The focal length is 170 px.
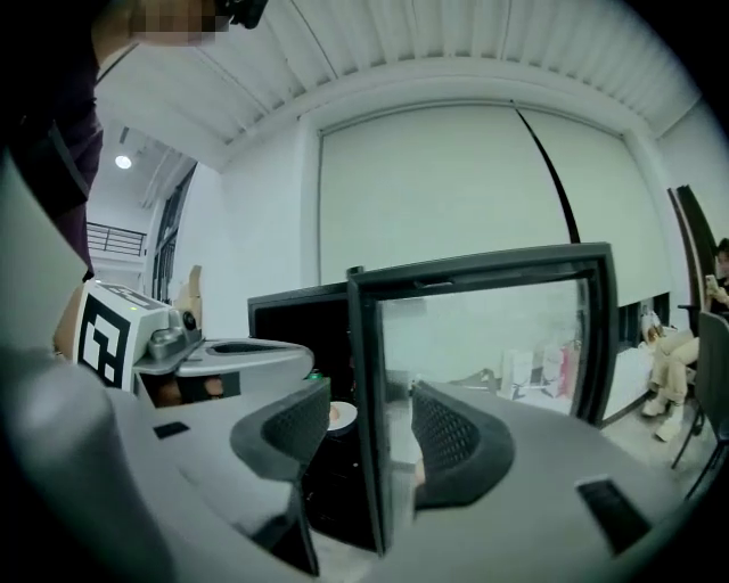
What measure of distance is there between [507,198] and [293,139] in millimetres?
1682

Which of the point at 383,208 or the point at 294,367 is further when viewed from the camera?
the point at 383,208

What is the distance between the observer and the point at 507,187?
2.757ft

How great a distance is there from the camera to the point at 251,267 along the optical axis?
1125 millimetres

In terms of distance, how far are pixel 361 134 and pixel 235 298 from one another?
5.506 feet

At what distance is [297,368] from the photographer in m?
0.139

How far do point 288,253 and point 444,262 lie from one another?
1.010m

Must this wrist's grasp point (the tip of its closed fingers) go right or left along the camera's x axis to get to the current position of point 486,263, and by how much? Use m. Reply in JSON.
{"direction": "right", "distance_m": 0.156}

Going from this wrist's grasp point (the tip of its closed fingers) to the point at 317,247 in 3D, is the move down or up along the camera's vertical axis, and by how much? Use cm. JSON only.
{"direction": "up", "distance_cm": 35.8}

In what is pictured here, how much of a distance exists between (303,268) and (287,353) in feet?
3.039

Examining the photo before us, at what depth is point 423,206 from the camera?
98.3 centimetres

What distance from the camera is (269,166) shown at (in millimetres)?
1142

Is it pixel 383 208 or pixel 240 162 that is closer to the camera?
pixel 383 208

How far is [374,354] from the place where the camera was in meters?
0.281

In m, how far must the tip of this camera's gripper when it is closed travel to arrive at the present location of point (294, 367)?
0.065

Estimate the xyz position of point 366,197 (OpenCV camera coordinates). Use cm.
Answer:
(-1.1, -64.0, 108.1)

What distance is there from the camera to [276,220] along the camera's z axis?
1.065m

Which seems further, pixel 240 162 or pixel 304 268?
pixel 240 162

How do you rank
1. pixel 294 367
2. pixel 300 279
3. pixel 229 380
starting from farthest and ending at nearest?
pixel 300 279 → pixel 294 367 → pixel 229 380

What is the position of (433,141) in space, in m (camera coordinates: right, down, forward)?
(0.477, -1.095, 0.972)

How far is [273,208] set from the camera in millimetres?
1081

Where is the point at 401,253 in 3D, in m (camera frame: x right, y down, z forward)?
(0.202, -0.231, 1.006)

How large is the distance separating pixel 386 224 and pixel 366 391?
0.979 m

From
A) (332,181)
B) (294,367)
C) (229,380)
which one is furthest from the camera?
(332,181)

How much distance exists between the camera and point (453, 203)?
93.5 centimetres

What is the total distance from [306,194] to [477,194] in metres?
1.128

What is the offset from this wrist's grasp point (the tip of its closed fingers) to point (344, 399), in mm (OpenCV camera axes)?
(-80, 350, 474)
